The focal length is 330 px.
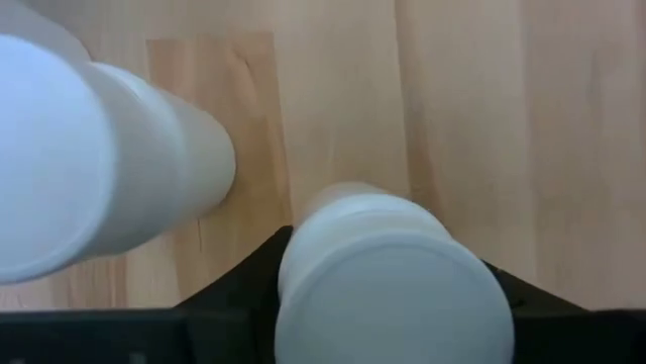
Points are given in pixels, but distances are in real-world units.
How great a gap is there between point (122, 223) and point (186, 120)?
3.6 cm

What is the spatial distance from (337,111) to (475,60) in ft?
0.183

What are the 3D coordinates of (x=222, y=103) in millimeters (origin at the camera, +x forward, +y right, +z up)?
(117, -37, 30)

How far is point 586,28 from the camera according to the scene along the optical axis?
0.125 meters

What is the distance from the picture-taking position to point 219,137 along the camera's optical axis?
10.6cm

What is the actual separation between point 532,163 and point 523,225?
2.4 centimetres

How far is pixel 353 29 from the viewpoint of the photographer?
11.8cm

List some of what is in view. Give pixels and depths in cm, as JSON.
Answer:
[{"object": "cap", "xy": [302, 273], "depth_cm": 5.5}, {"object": "free bottle", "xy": [91, 161], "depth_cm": 4.7}]

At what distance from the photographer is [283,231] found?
10.4cm

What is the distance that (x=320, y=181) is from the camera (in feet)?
0.395

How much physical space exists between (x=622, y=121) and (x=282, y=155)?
132 mm

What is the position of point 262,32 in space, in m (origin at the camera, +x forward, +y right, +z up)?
(0.116, -0.023, 0.055)

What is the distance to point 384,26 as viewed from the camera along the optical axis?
0.119m

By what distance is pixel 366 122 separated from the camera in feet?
0.395

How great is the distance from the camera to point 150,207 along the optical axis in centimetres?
6.1
